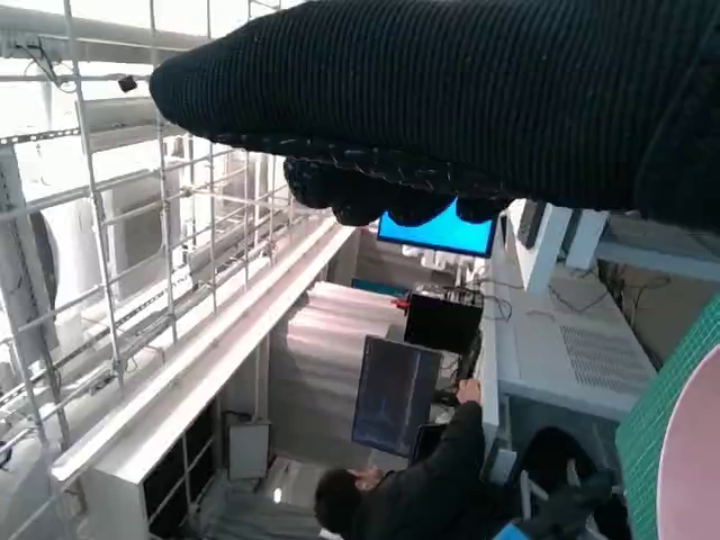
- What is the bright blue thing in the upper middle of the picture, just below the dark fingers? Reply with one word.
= Screen
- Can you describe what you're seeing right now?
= A black, ribbed gripper hand reaches across the top of a sideways view of a workspace, where a dark-haired person in dark clothing is at a desk with monitors, next to a white wire grid.
- Does the person at (x=416, y=478) or the spot at (x=206, y=70) sit farther from the camera?
= person at (x=416, y=478)
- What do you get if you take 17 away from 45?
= Taking 17 away from 45 leaves 28.
- How much is the distance from the spot at (x=483, y=78) to the person at (x=416, y=478) (m)? Round it.
= 1.35
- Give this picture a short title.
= Sideways View of a Busy Workspace
